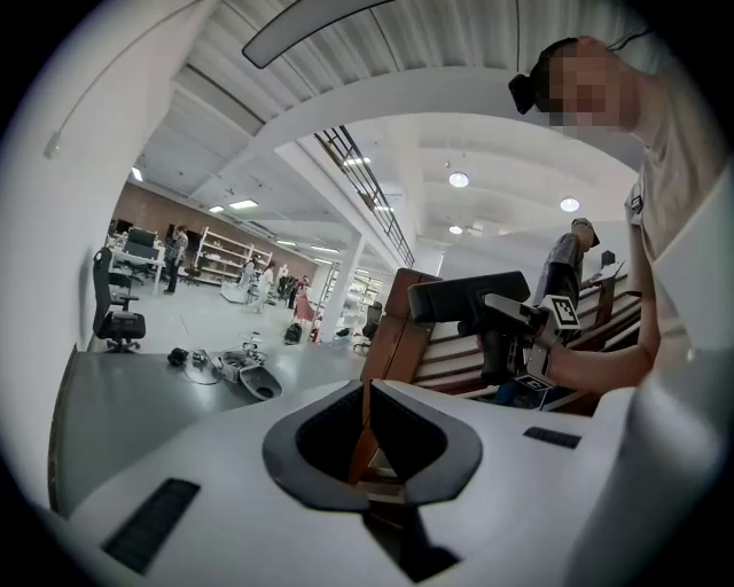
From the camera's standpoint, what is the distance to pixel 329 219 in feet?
10.996

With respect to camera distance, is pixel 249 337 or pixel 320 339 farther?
pixel 320 339

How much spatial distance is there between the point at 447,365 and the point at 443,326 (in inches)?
16.55

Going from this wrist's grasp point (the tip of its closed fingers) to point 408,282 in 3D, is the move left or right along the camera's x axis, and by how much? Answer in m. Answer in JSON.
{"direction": "right", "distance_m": 0.119}

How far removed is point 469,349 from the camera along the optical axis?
5.117ft

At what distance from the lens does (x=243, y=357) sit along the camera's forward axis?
5.519 feet

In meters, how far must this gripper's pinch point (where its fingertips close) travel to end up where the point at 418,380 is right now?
1.942

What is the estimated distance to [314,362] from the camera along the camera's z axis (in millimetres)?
2580

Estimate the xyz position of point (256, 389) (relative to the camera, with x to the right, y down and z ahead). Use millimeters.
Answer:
(-1042, 887, 1348)

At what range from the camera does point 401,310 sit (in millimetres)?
515

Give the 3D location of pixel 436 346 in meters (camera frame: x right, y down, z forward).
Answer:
(0.730, 0.547, 1.717)

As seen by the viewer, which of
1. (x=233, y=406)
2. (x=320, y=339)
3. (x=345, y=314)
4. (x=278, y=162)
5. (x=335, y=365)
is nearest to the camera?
(x=233, y=406)

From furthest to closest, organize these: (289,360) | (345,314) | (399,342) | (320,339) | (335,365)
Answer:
(345,314)
(320,339)
(335,365)
(289,360)
(399,342)

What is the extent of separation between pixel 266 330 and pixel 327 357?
1.509 m

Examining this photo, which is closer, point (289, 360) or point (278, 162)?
point (278, 162)

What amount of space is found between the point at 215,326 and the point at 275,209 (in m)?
2.902

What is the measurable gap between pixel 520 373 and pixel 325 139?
3.542m

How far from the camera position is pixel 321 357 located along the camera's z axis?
2.877 metres

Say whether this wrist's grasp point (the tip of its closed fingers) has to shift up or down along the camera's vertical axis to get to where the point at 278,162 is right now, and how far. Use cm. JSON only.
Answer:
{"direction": "up", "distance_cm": 168.8}

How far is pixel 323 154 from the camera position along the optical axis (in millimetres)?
1935

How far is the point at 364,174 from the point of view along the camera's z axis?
3204mm

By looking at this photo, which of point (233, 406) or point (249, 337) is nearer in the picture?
point (233, 406)

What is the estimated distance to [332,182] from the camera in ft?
7.699

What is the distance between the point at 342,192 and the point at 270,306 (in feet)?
12.835

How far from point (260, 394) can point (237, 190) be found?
3.888 metres

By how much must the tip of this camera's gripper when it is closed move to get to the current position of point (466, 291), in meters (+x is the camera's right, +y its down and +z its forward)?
(0.172, -0.060, 0.180)

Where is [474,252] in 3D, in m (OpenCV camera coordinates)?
(1.205, -0.479, 1.742)
